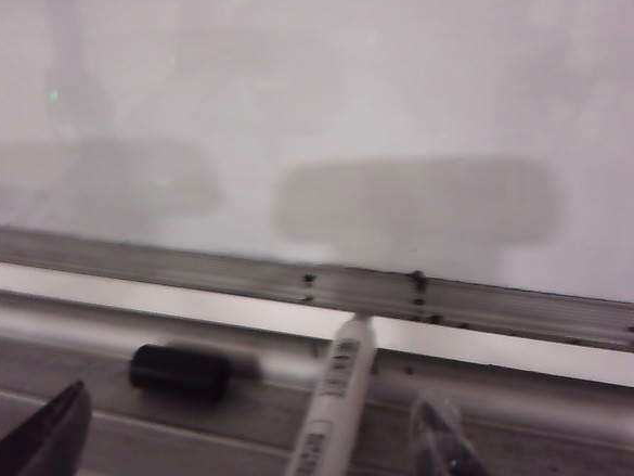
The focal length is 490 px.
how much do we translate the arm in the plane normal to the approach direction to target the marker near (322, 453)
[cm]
right 1.6cm, down 4.2cm
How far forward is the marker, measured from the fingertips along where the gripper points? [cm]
approximately 1.8cm
